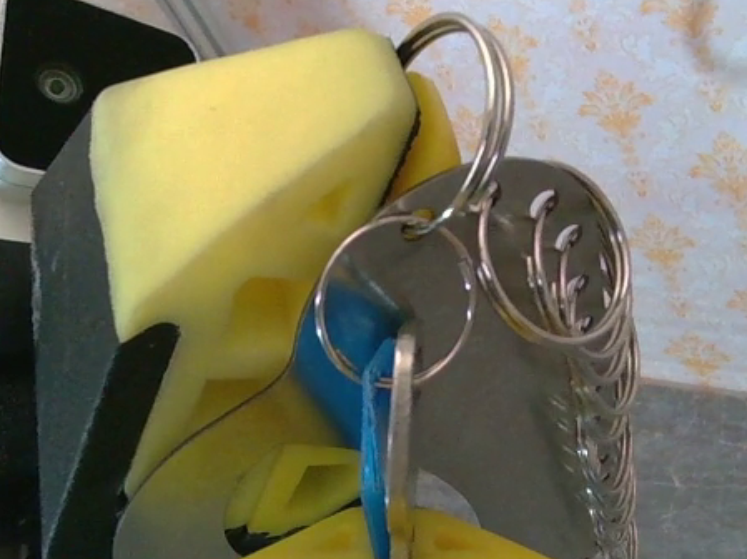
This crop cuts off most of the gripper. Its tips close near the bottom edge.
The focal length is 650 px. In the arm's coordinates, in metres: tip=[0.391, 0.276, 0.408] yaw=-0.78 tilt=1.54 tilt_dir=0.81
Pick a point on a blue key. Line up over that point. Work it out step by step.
Blue key: at (341, 335)
Where the gripper would land: (403, 543)
Gap right in the image ~ 0.009 m, after correcting for the viewing angle (in raw pixels, the point is left of the landing spot)
Gap up in the image ~ -0.001 m
Image right, in the arm's axes = (cos(yaw), sin(yaw)) = (cos(-0.78), sin(-0.78)) = (0.711, -0.703)
Image up, in the arm's axes = (-sin(yaw), cos(yaw)) = (0.703, 0.711)
Move = gap right * image right + gap up * image up = 0.009 * (0.711, -0.703) + (-0.001) * (0.703, 0.711) = (0.006, -0.007) m
Goal = tip + move = (0.391, 0.276) + (0.006, -0.007) = (0.397, 0.269) m
Length of the move = sqrt(0.006**2 + (-0.007)**2) = 0.009 m
Lined up to begin with (within 0.02 m)? 0.009 < 0.02, so yes
